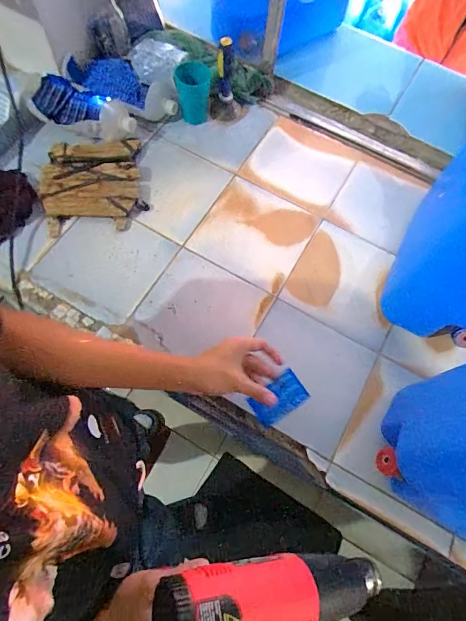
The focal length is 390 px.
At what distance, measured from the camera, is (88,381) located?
1.581 ft

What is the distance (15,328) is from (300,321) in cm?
45.9

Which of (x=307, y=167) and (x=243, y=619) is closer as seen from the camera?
(x=243, y=619)

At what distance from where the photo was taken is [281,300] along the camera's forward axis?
2.339 feet

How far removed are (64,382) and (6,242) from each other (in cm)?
39.6

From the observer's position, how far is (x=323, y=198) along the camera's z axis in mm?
856

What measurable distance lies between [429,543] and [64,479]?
0.52m

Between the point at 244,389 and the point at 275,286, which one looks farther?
the point at 275,286

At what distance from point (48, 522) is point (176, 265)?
19.62 inches

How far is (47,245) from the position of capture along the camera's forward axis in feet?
2.43

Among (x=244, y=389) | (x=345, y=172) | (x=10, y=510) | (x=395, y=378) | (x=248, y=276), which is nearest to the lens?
(x=10, y=510)

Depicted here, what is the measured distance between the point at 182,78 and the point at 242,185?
9.97 inches

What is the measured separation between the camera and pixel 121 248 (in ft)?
2.46

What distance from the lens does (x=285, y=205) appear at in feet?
2.64

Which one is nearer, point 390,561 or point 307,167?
point 307,167

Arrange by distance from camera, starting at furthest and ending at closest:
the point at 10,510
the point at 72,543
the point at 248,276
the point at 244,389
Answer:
the point at 248,276
the point at 244,389
the point at 72,543
the point at 10,510

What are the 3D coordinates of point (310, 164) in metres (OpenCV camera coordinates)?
(0.172, -0.323, 0.852)

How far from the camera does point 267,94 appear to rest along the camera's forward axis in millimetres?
937

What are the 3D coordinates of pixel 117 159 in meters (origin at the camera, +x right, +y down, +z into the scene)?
(-0.241, -0.315, 0.807)

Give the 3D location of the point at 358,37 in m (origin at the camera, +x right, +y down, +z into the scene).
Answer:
(0.350, -0.762, 1.074)

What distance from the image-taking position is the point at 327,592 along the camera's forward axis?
40.8cm

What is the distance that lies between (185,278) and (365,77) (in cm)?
90.7

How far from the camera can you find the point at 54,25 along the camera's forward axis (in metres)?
0.86
